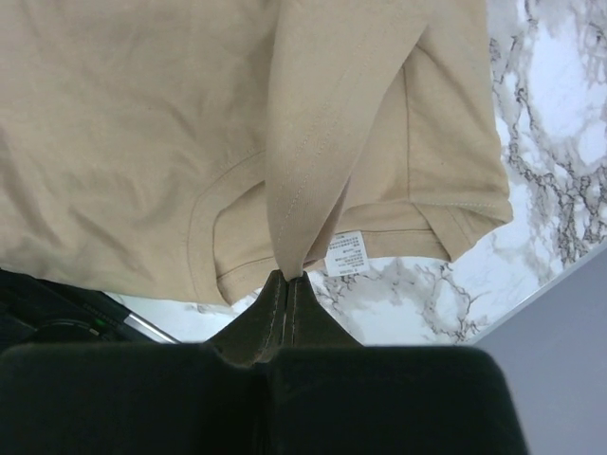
Of point (321, 52) and the white label @ (348, 254), the one sitting further away is the white label @ (348, 254).
From where the picture was taken, point (13, 238) is about 24.3 centimetres away.
When point (75, 100) and point (527, 233) are compared by distance to the camera, the closer is point (75, 100).
Point (538, 423) lies at roughly 31.4 centimetres from the camera.
The estimated depth of point (56, 154) from the camera is 22.5 centimetres.
Seen from the camera, point (363, 245) lies at a depth of 27.9 centimetres.
From the white label @ (348, 254) to point (363, 245) it is 1.3 centimetres.
